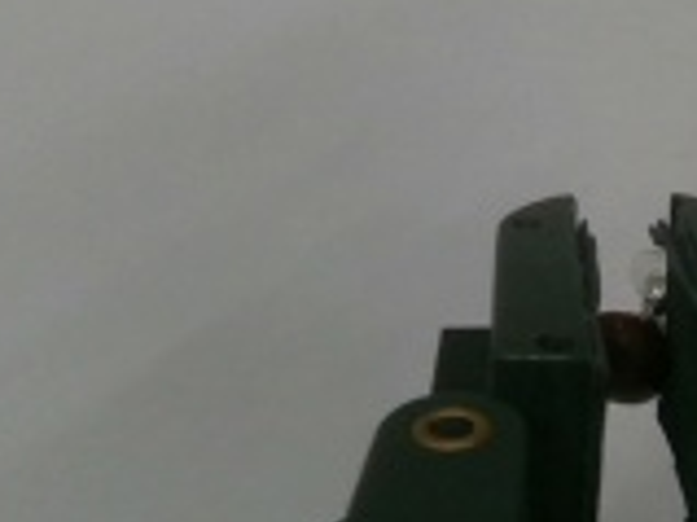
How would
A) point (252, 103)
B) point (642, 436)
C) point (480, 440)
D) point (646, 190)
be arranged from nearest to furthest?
point (480, 440) < point (642, 436) < point (646, 190) < point (252, 103)

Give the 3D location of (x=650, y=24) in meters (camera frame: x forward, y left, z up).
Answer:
(0.189, -0.063, 0.049)

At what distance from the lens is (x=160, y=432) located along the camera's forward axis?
16.4 cm

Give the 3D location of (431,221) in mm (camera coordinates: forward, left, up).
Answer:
(175, -16, 7)

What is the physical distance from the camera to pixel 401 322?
0.546ft

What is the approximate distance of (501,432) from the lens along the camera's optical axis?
71 mm

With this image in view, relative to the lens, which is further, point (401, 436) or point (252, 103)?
point (252, 103)

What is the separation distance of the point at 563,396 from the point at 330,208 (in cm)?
10.7

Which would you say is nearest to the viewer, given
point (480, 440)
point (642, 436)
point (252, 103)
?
point (480, 440)

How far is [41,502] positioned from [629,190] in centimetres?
11.2

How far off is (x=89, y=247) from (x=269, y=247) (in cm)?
3.2

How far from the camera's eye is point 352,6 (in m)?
0.201

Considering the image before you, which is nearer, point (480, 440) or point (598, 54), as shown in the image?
point (480, 440)

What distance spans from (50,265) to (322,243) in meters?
0.048

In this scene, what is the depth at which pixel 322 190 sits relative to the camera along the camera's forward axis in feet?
0.593

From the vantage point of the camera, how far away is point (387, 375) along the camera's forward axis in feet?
0.533

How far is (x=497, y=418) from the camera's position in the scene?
0.237ft

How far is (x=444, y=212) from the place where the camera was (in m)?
0.175

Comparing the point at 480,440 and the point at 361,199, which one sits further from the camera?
the point at 361,199

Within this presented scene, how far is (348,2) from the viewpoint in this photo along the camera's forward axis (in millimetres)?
201

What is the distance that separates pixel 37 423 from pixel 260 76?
0.076m

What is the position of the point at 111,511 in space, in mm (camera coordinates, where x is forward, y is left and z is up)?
(159, 36, -39)
